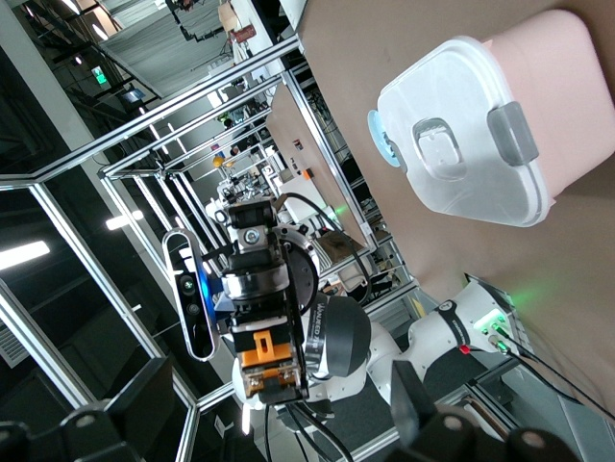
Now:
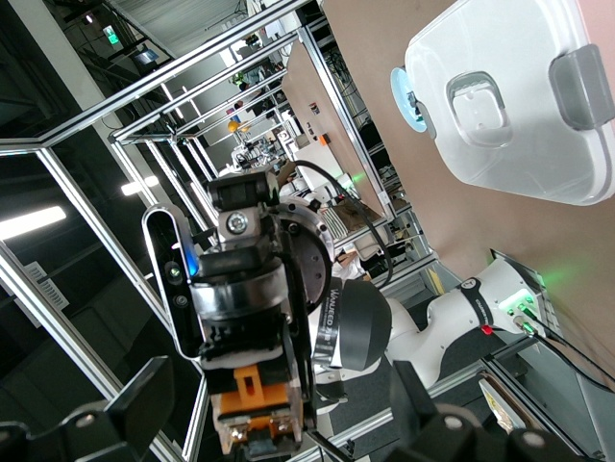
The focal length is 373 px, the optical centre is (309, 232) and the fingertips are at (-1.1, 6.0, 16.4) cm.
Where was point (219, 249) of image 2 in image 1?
[239, 253]
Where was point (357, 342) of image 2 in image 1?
[341, 349]
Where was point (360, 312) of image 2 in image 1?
[343, 321]
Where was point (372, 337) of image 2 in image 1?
[354, 344]
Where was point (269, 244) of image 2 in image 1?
[274, 252]
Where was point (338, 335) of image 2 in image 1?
[325, 343]
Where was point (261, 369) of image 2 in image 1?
[272, 332]
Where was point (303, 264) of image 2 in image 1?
[295, 274]
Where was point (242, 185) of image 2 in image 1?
[254, 210]
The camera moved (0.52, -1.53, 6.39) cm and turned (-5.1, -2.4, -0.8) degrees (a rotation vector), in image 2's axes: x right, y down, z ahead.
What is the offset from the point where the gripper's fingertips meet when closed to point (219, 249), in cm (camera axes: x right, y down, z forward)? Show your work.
Same point in image 1: (239, 253)
Lens distortion: small
Without the rotation = (239, 253) rotated by (5.1, 2.4, 0.8) degrees = (255, 219)
Shift in x = 255 - 219 = 36 px
Pixels from centre = 255 - 309 = -54 px
Depth = (focal length · move right - pixels from centre · move ahead) / shift = (373 · 0.52 - (-54) · 6.39) / 36 = (193.96 - (-345.06)) / 36 = 539.02 / 36 = 15.0 cm
Right of the camera = (x - centre x) · depth / focal length = (219 - 309) · 15.0 / 373 = -3.6 cm
Down from the camera = (y - centre y) · depth / focal length = (249 - 232) · 15.0 / 373 = 0.7 cm
Offset = (right, down, depth) - fingertips = (-3.6, 0.7, 15.0) - (-1.1, 6.0, 16.4) = (-2.5, -5.3, -1.4) cm
Would the fingertips close on that exact spot? no
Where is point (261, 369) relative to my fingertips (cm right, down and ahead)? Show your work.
Same point in image 1: (272, 332)
Lens distortion: small
Without the rotation = (272, 332) rotated by (5.1, 2.4, 0.8) degrees = (287, 296)
Shift in y = 296 - 369 = -73 px
Pixels from centre = 296 - 232 = 64 px
Depth = (focal length · move down - pixels from centre · move ahead) / shift = (373 · (-1.53) - 64 · 6.39) / (-73) = (-570.69 - 408.96) / (-73) = -979.65 / (-73) = 13.4 cm
Right of the camera = (x - centre x) · depth / focal length = (261 - 309) · 13.4 / 373 = -1.7 cm
Down from the camera = (y - centre y) · depth / focal length = (369 - 232) · 13.4 / 373 = 4.9 cm
Offset = (right, down, depth) - fingertips = (-1.7, 4.9, 13.4) - (-1.1, 6.0, 16.4) = (-0.6, -1.1, -3.0) cm
Would the fingertips close on that exact spot? maybe
